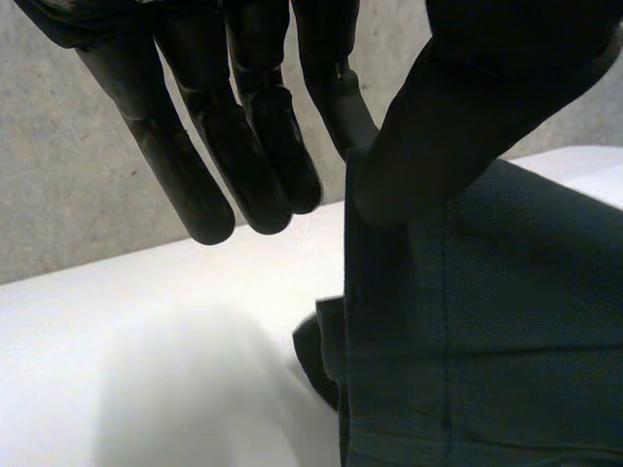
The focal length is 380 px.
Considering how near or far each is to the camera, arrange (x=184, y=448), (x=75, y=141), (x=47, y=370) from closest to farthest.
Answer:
(x=184, y=448) < (x=47, y=370) < (x=75, y=141)

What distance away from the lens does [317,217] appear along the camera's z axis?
0.55m

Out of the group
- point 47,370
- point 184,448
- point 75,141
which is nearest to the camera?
point 184,448

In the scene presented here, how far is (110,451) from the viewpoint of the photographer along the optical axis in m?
0.21

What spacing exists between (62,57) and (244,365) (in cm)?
39.8

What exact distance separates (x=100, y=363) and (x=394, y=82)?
1.791ft

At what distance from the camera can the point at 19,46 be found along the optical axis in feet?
1.31

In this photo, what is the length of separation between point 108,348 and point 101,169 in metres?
0.25

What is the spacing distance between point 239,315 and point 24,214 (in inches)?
12.33

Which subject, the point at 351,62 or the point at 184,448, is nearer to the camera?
the point at 184,448

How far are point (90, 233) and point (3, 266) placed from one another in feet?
0.32

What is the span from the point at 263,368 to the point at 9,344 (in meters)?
0.23

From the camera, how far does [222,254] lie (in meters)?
0.46

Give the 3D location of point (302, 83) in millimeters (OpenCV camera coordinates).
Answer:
(-14, -217, 538)

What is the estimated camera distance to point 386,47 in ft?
1.90

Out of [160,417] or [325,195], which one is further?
[325,195]

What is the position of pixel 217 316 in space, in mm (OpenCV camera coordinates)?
(-81, 69, 327)

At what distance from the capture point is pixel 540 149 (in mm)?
781

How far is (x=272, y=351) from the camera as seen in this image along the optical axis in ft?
0.90

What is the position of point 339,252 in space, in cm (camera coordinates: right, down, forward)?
(3.0, 1.7, 42.1)

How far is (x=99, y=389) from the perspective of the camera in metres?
0.26

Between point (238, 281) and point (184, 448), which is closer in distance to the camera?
point (184, 448)

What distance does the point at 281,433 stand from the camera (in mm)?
207
